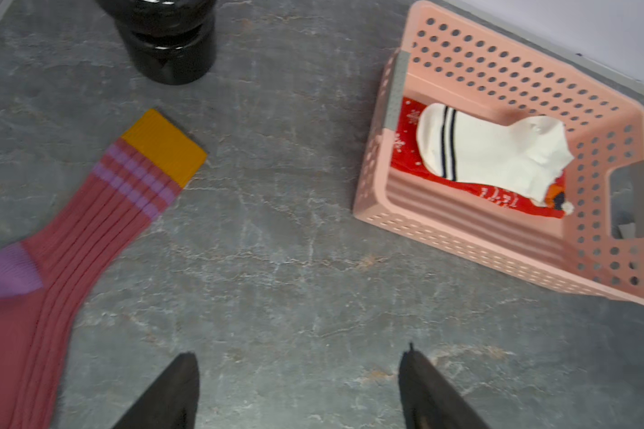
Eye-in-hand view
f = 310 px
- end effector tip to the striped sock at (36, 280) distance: 0.259 m.
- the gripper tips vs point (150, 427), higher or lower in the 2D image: Higher.
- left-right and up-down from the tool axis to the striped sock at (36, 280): Left: 0.208 m, down: 0.080 m.
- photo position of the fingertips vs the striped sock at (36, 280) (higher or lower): Lower.
